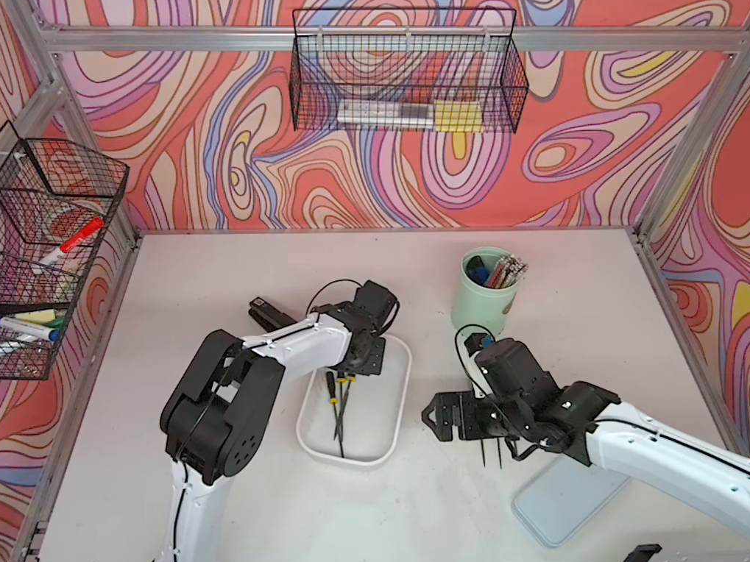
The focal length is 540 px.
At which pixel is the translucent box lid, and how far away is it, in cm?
(555, 504), 82.8 cm
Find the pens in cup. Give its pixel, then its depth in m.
(509, 268), 0.918 m
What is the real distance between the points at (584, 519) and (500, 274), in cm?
40.0
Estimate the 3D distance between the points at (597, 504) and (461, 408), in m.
0.296
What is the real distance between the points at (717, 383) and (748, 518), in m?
0.671
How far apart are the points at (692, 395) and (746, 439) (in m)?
0.112
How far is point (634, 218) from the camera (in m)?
1.261
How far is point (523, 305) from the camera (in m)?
1.147
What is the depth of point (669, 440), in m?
0.522
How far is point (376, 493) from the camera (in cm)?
87.3
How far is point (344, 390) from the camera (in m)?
0.971
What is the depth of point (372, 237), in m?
1.232
